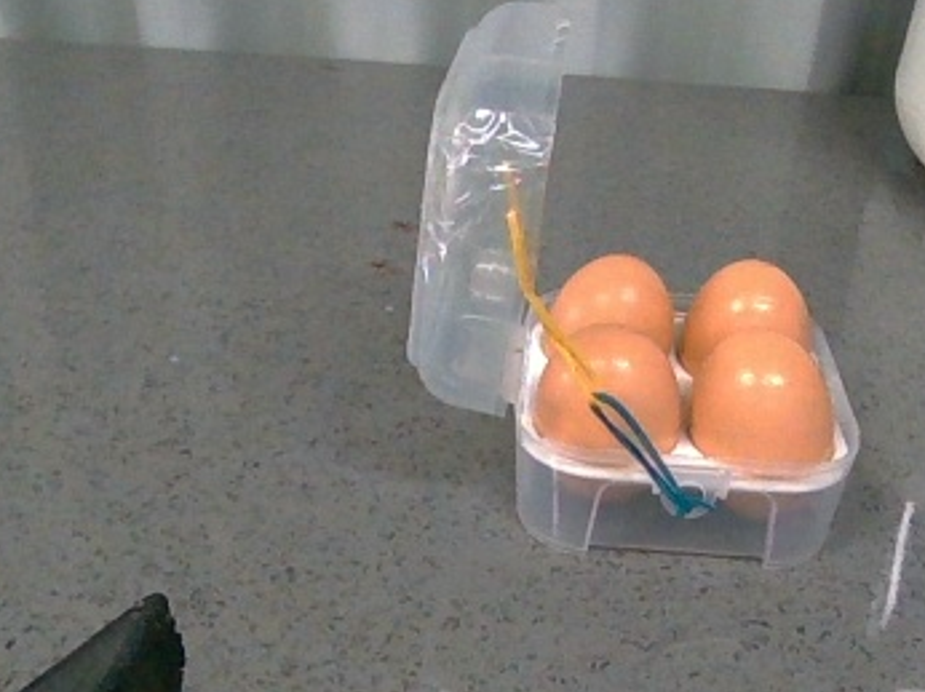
The top egg at (613, 289): still ahead of the fingertips after they advance 6 inches in the direction they face?
Answer:
yes
Which way is the top egg at (613, 289) from the gripper, left or right?
Answer:
right
Which way is the box at (477, 348), left or right of the gripper jaws?
Answer:
left
How far should the hand move laterally to line up with the smooth brown egg at (749, 295)?
Answer:
2.5 inches right
